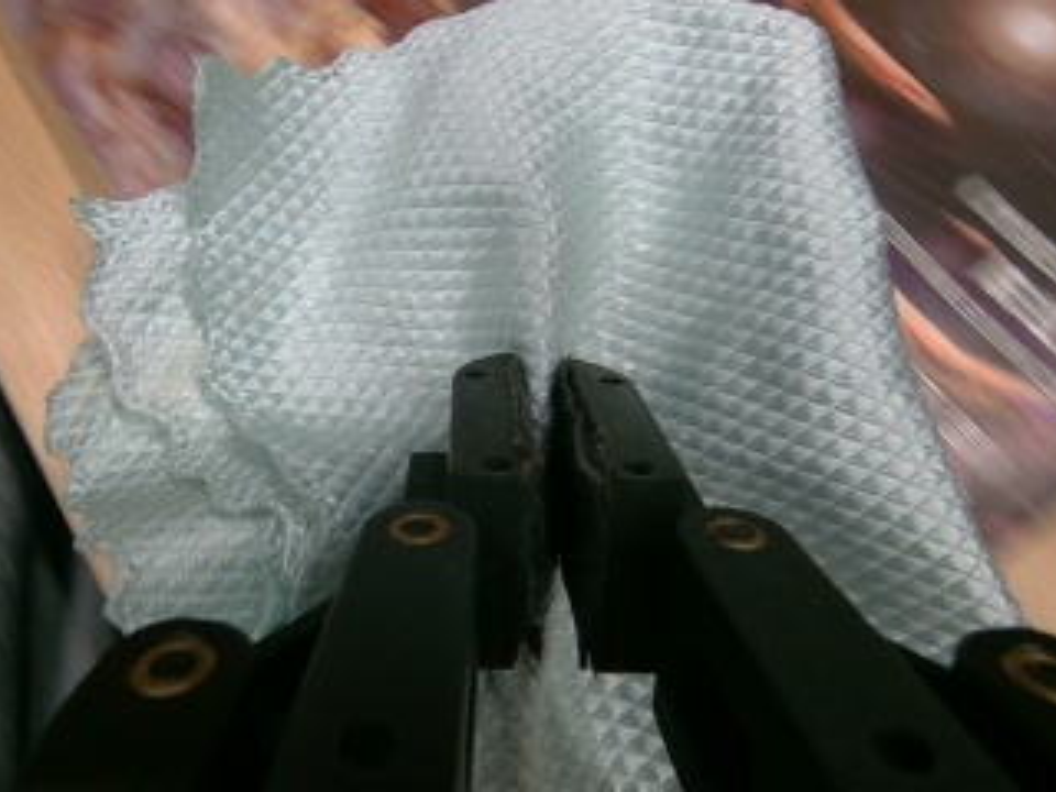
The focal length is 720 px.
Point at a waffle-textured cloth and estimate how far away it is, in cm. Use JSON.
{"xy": [506, 249], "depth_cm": 9.9}
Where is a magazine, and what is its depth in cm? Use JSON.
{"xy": [1034, 199], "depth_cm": 13.8}
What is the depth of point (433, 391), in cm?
10.0
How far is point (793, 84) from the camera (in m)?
0.10
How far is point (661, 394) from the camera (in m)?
0.10
